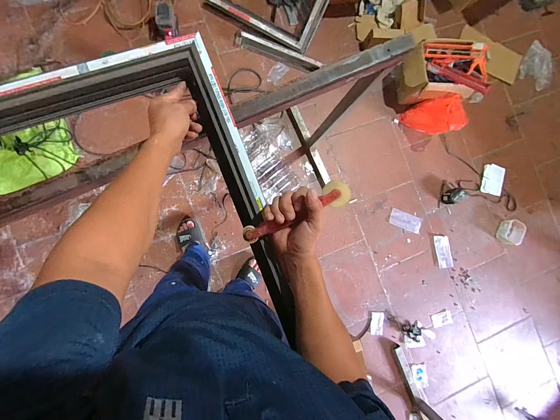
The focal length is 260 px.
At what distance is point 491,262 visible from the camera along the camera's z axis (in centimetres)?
153.7

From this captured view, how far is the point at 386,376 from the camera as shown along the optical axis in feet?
4.669

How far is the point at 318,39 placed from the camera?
4.997ft

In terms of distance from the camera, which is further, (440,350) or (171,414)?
(440,350)

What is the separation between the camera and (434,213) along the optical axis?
4.929 feet

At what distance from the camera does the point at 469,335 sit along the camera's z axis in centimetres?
152.5

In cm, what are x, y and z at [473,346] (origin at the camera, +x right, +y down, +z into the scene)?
(113.3, 79.7, 153.8)

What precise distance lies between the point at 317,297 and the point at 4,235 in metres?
1.518

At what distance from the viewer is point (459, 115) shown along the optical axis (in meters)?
1.252

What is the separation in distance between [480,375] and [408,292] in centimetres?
70.1

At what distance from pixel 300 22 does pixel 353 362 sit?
1.629m

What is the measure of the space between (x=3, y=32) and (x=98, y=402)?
1852 mm

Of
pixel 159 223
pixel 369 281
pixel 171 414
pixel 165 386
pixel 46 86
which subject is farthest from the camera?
pixel 369 281

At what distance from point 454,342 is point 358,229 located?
87.0 cm

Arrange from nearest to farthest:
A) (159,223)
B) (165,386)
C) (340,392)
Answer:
1. (165,386)
2. (340,392)
3. (159,223)

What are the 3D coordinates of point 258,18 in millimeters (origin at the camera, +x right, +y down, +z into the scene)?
(-113, -986, 1353)

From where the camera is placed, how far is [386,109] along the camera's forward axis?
4.777 ft

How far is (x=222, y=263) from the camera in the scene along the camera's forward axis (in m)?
1.329

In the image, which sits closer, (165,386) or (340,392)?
(165,386)

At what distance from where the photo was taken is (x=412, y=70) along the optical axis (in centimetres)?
129.7

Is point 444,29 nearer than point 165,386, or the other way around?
point 165,386

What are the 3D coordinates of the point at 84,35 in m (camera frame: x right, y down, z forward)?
(-0.959, -0.854, 1.286)

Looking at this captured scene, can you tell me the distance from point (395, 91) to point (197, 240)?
1356 millimetres
